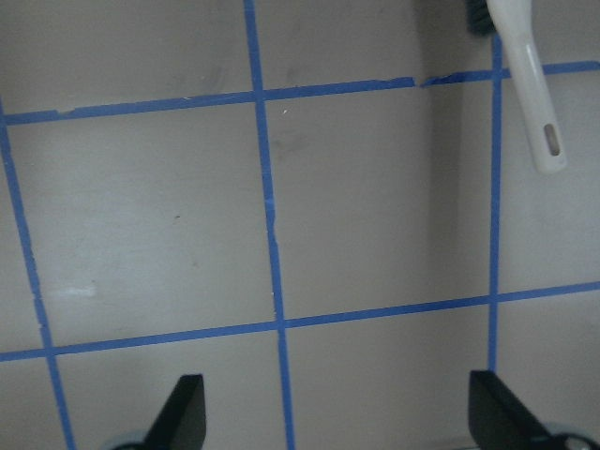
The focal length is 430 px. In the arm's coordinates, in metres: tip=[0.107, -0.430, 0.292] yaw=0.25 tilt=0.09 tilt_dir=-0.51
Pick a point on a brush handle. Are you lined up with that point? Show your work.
Brush handle: at (511, 14)
Going straight down, the gripper lands at: (296, 238)
Offset right in the image: about 0.184 m
Offset up in the image: about 0.202 m
Image right, in the arm's axes = (cos(yaw), sin(yaw)) = (cos(0.25), sin(0.25)) = (0.969, 0.247)
Image up, in the arm's axes = (-sin(yaw), cos(yaw)) = (-0.247, 0.969)
Move = offset right * image right + offset up * image up = 0.184 * (0.969, 0.247) + 0.202 * (-0.247, 0.969) = (0.128, 0.241) m
New position = tip + move = (0.107, -0.430) + (0.128, 0.241) = (0.235, -0.189) m
Length of the move = sqrt(0.128^2 + 0.241^2) = 0.273 m
Lined up (within 0.02 m)? 0.273 >= 0.02, so no
